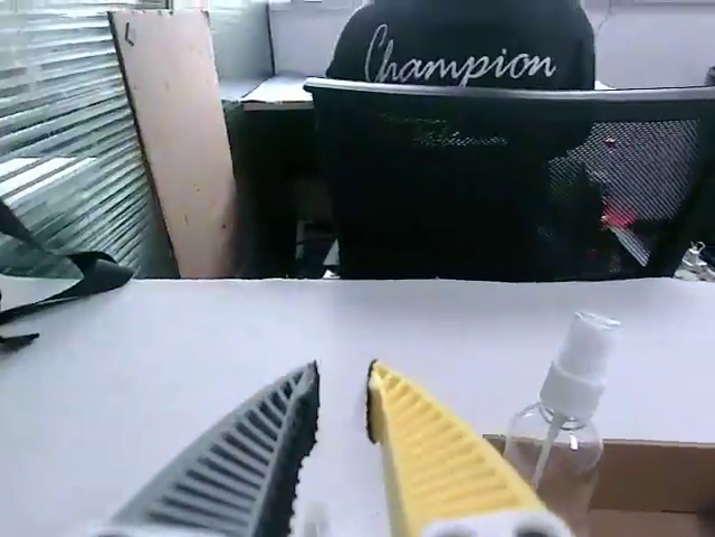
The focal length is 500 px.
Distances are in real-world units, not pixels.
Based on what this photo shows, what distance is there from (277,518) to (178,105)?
121.4cm

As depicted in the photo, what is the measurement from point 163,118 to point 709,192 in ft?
3.253

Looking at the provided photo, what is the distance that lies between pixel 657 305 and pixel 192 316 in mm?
427

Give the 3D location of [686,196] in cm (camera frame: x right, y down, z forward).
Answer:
(35.7, -7.9, 55.0)

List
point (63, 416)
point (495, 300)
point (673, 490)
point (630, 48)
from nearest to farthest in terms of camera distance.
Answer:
point (673, 490), point (63, 416), point (495, 300), point (630, 48)

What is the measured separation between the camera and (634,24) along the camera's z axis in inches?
70.92

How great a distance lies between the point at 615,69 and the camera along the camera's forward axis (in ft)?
6.165

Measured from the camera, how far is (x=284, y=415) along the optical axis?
4.11 inches

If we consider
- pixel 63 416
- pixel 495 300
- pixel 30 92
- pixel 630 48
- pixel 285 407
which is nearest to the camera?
pixel 285 407

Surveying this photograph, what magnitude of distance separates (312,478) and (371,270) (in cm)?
39.9

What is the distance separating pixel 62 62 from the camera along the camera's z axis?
0.813m

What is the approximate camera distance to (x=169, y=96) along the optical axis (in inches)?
43.86

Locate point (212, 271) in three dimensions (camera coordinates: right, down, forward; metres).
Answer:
(-0.375, 0.005, 1.302)

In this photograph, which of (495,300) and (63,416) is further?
(495,300)

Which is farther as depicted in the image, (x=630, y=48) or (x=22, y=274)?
(x=630, y=48)

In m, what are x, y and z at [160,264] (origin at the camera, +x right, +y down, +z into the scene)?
(-0.429, -0.010, 1.097)

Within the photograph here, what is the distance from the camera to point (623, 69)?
1872 mm

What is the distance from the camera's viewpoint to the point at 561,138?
50.7cm

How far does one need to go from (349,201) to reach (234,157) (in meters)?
0.991

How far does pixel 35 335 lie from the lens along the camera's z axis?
445mm

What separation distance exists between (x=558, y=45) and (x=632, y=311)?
20.17 inches

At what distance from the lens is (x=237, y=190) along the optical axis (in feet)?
4.997

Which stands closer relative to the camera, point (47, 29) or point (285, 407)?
point (285, 407)
